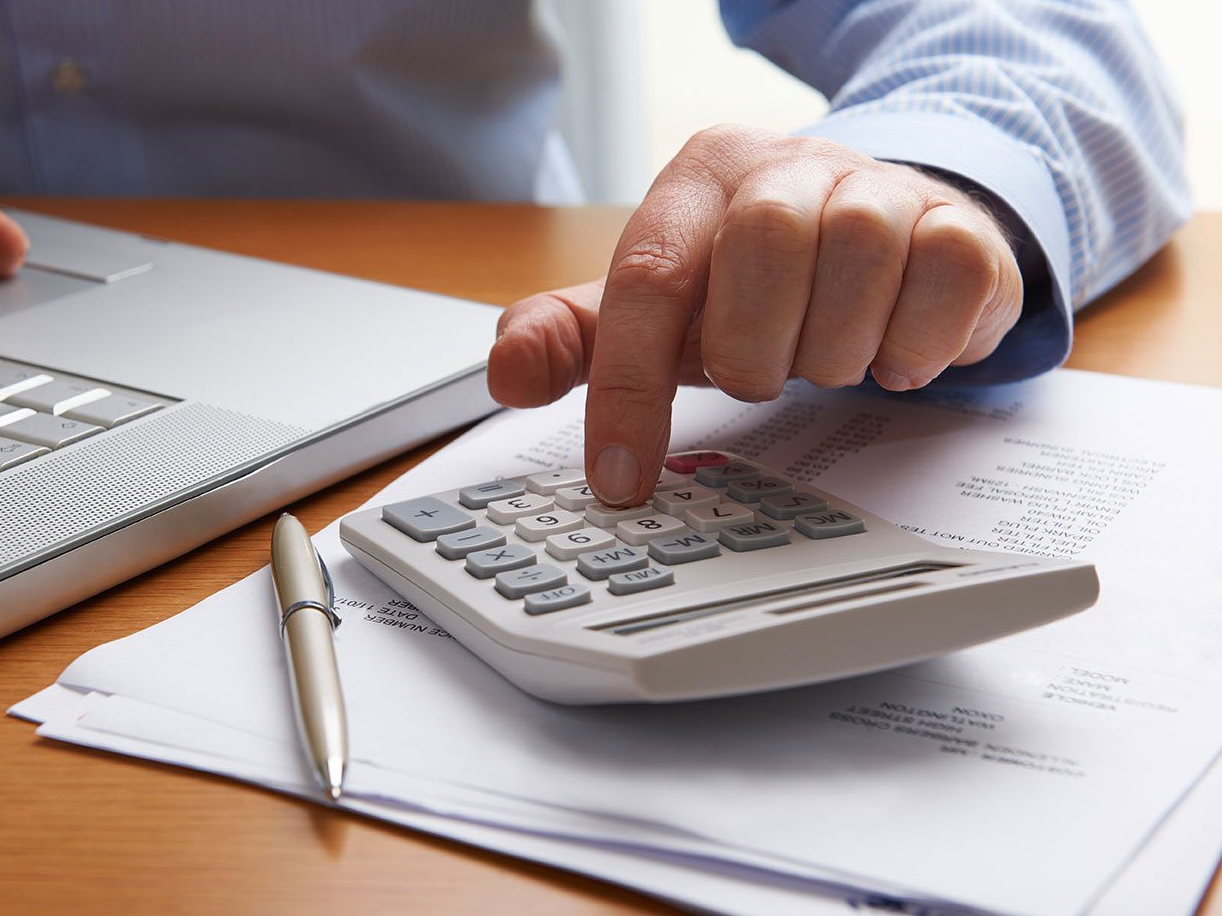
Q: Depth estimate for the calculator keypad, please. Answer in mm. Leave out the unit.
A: 336
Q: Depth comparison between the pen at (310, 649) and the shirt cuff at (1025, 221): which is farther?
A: shirt cuff
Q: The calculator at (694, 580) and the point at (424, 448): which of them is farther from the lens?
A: point at (424, 448)
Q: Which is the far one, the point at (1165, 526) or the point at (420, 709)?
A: point at (1165, 526)
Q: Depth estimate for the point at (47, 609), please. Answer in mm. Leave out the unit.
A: 344
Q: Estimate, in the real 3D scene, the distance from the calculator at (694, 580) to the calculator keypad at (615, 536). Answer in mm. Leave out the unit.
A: 25
